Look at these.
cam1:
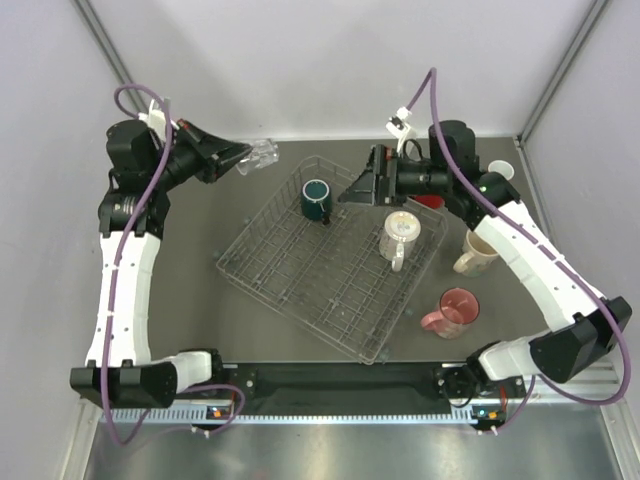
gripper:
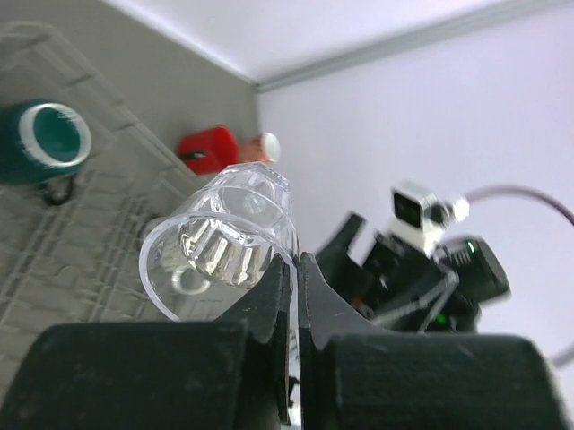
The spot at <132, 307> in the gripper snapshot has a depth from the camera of 0.545 metres.
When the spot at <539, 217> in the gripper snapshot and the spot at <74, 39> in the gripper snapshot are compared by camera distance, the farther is the spot at <539, 217> in the gripper snapshot.
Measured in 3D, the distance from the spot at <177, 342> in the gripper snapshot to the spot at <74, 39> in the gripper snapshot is 0.634 metres.
